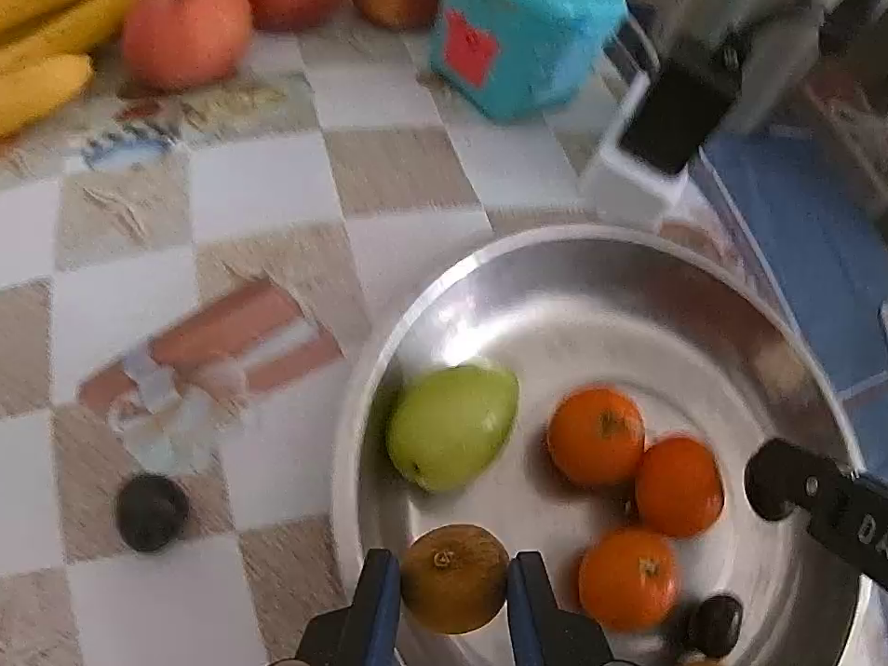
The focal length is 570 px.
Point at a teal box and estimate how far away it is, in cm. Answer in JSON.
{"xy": [521, 31], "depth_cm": 23.4}
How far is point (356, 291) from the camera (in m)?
0.230
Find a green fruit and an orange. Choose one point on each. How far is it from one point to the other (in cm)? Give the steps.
Green fruit: at (449, 426), depth ≈ 18.2 cm
Orange: at (594, 438), depth ≈ 19.7 cm
Difference across the image ≈ 5.1 cm
Depth difference = 19.7 - 18.2 = 1.5 cm
Straight-line distance = √(difference across the image² + depth difference²) = √(5.1² + 1.5²) = 5.3 cm
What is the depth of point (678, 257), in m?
0.238
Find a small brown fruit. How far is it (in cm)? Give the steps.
Position in the image: (454, 568)
Opposite edges: (454, 524), (454, 633)
Span in pixels = 633 - 524 = 109 px
Real span ≈ 2.5 cm
Distance from the camera = focal length · real span / span in pixels = 570 · 2.5 / 109 = 13.1 cm
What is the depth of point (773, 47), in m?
0.300
